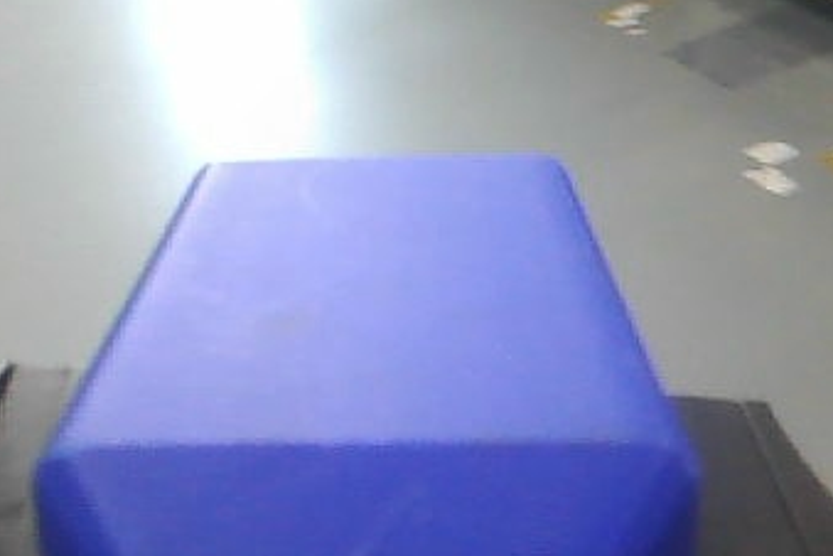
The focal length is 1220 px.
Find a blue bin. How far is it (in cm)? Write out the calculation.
Pixel: (364, 483)
Opposite edges: (38, 504), (694, 504)
Apparent span = 694 - 38 = 656 px
Real span: about 4.2 cm
Depth = focal length * real span / apparent span = 1220 * 4.2 / 656 = 7.8 cm
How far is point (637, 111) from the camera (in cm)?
201.3
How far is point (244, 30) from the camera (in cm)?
235.0
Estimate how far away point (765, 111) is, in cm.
198.4
